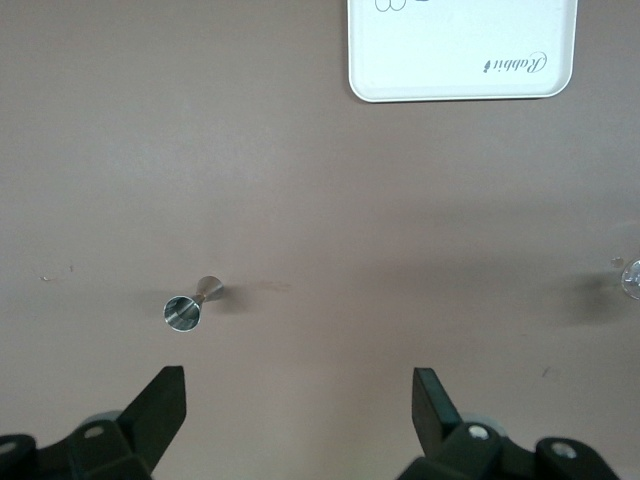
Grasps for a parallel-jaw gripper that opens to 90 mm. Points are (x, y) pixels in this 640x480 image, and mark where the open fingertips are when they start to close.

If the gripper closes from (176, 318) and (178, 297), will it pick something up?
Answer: No

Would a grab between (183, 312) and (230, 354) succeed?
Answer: No

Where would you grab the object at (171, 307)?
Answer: [[167, 289], [202, 332]]

